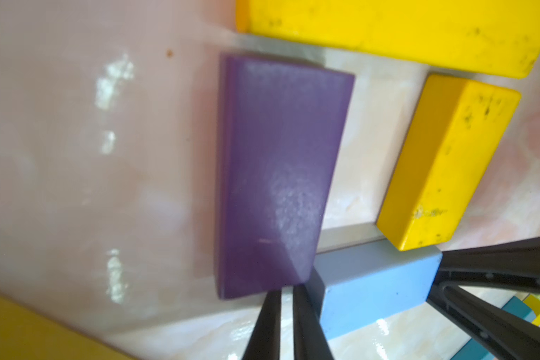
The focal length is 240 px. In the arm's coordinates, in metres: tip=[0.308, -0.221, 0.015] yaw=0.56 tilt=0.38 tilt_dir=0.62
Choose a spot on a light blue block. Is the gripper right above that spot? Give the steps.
Light blue block: pixel (374, 283)
Going straight down, the gripper lands at: (287, 290)
Error right in the picture ≈ 0.028 m
Error up in the picture ≈ 0.011 m
Picture right, in the arm's axes = (cos(yaw), sin(yaw)) = (cos(0.56), sin(0.56)) = (0.847, 0.531)
Picture up, in the arm's axes = (-sin(yaw), cos(yaw)) = (-0.531, 0.847)
Move = error right × picture right + error up × picture up = 0.028 × (0.847, 0.531) + 0.011 × (-0.531, 0.847) = (0.018, 0.024) m
Target = tip + move = (0.308, -0.221) + (0.018, 0.024) = (0.326, -0.197) m
Length of the move = √(0.018² + 0.024²) = 0.030 m
Lined up (within 0.02 m)? 0.030 ≥ 0.02, so no
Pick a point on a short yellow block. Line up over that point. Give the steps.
Short yellow block: pixel (448, 159)
Going straight down, the gripper lands at: (287, 290)
Error right in the picture ≈ 0.050 m
Error up in the picture ≈ 0.054 m
Picture right, in the arm's axes = (cos(yaw), sin(yaw)) = (cos(0.56), sin(0.56)) = (0.847, 0.531)
Picture up, in the arm's axes = (-sin(yaw), cos(yaw)) = (-0.531, 0.847)
Move = error right × picture right + error up × picture up = 0.050 × (0.847, 0.531) + 0.054 × (-0.531, 0.847) = (0.014, 0.072) m
Target = tip + move = (0.308, -0.221) + (0.014, 0.072) = (0.322, -0.149) m
Length of the move = √(0.014² + 0.072²) = 0.073 m
Lined up before the move (within 0.02 m)? 0.073 ≥ 0.02, so no
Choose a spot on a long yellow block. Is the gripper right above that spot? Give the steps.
Long yellow block: pixel (404, 9)
Going straight down, the gripper lands at: (287, 290)
Error right in the picture ≈ 0.020 m
Error up in the picture ≈ 0.092 m
Picture right, in the arm's axes = (cos(yaw), sin(yaw)) = (cos(0.56), sin(0.56)) = (0.847, 0.531)
Picture up, in the arm's axes = (-sin(yaw), cos(yaw)) = (-0.531, 0.847)
Move = error right × picture right + error up × picture up = 0.020 × (0.847, 0.531) + 0.092 × (-0.531, 0.847) = (-0.032, 0.089) m
Target = tip + move = (0.308, -0.221) + (-0.032, 0.089) = (0.276, -0.132) m
Length of the move = √((-0.032)² + 0.089²) = 0.095 m
Lined up (within 0.02 m)? 0.095 ≥ 0.02, so no
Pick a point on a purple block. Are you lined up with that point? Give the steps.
Purple block: pixel (273, 174)
Going straight down, the gripper lands at: (287, 290)
Error right in the picture ≈ -0.009 m
Error up in the picture ≈ 0.060 m
Picture right, in the arm's axes = (cos(yaw), sin(yaw)) = (cos(0.56), sin(0.56)) = (0.847, 0.531)
Picture up, in the arm's axes = (-sin(yaw), cos(yaw)) = (-0.531, 0.847)
Move = error right × picture right + error up × picture up = -0.009 × (0.847, 0.531) + 0.060 × (-0.531, 0.847) = (-0.039, 0.046) m
Target = tip + move = (0.308, -0.221) + (-0.039, 0.046) = (0.269, -0.175) m
Length of the move = √((-0.039)² + 0.046²) = 0.060 m
Lined up (within 0.02 m)? 0.060 ≥ 0.02, so no
